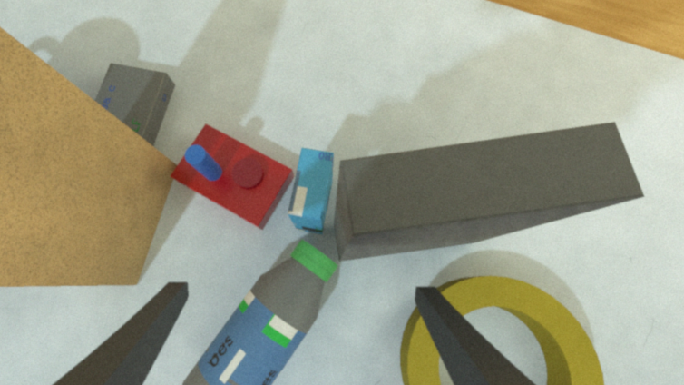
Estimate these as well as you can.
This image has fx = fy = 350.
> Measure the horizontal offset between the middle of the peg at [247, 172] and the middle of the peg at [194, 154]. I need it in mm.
27 millimeters.
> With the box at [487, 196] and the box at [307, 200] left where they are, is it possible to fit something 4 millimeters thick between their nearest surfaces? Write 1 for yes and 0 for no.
1
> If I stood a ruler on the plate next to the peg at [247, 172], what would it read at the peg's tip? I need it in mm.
6 millimeters.
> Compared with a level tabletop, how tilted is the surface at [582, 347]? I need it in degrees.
0 deg.
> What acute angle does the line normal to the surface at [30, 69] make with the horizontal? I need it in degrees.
0 deg.
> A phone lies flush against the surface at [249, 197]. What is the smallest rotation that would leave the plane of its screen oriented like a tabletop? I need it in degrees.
0 deg.
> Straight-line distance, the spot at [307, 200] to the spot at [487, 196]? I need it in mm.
103 millimeters.
